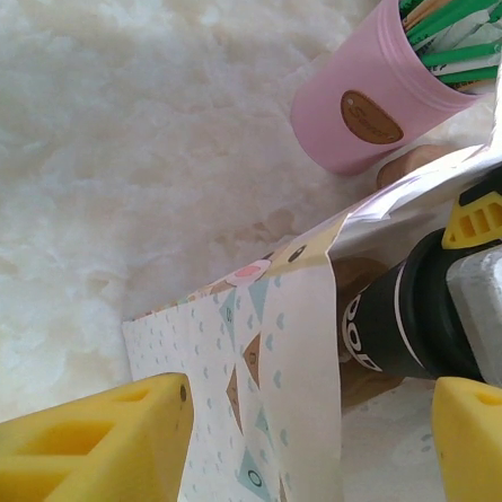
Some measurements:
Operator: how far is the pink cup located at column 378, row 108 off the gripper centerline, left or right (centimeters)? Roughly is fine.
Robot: Should be 5 centimeters right.
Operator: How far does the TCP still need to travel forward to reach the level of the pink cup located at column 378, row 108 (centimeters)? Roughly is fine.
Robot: About 27 centimeters, forward only.
